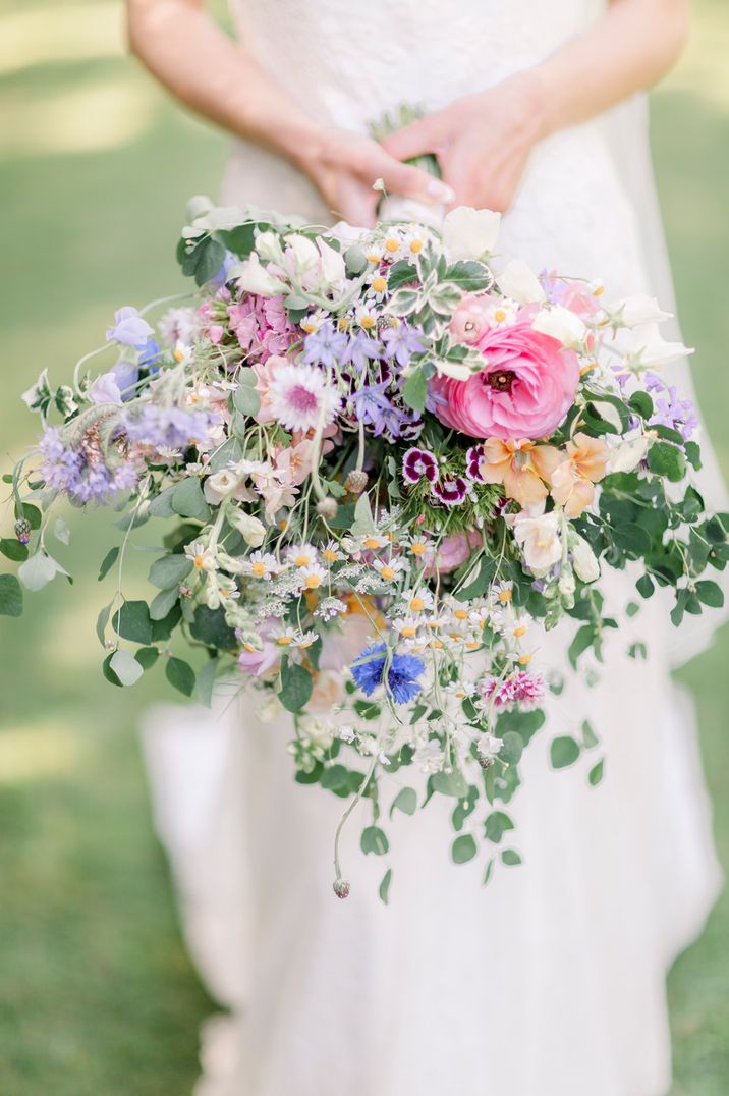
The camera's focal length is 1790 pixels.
The distance from the purple flower at (83,470) to the spot at pixel (418,548) is 6.8 inches.
The distance from the spot at pixel (422,75) to the pink ranunculus at (511,386) is 14.8 inches.
The distance from the spot at pixel (292,926) to the peach sweet pea at (579,474) is 20.4 inches.
